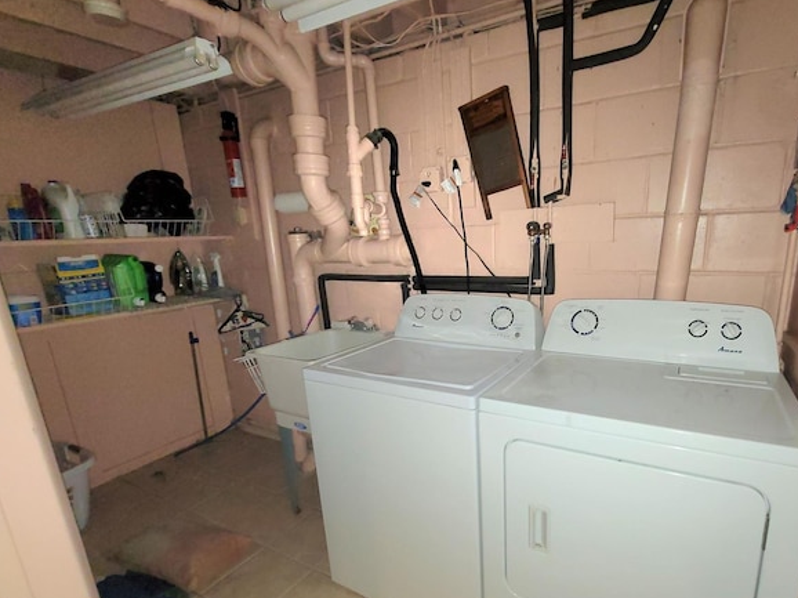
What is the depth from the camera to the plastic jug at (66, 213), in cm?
226.6
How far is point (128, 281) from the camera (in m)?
2.557
